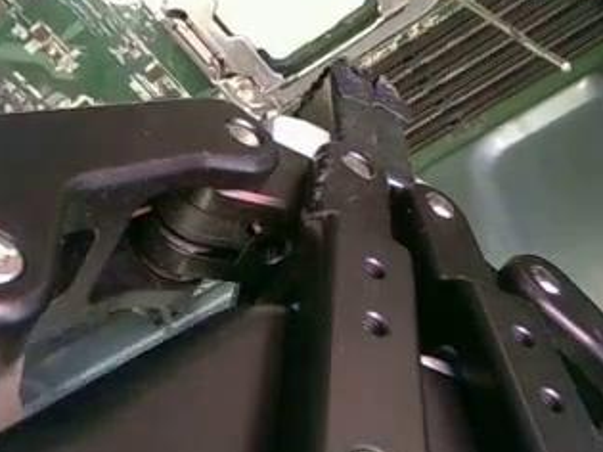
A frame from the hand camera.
### I'd like the distance from the camera to point (201, 370). Report lengths in meters. Format: JSON
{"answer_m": 0.076}

### point (464, 326) vs point (295, 429), which is further away
Format: JSON
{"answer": "point (464, 326)"}

### What's the z-distance of point (293, 422) from the camera in meters? Format: JSON
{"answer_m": 0.070}

### Quick check: how far is point (293, 422) from point (201, 370) in meters? Format: JSON
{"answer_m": 0.011}

### What distance is point (121, 401) from the camera at in meters? Format: JSON
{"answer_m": 0.069}

### Compare point (397, 161) with point (389, 370): which one is closer to the camera? Format: JSON
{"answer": "point (389, 370)"}

### Checking: how far is point (464, 326) from point (389, 370) in meters? Format: JSON
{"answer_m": 0.022}

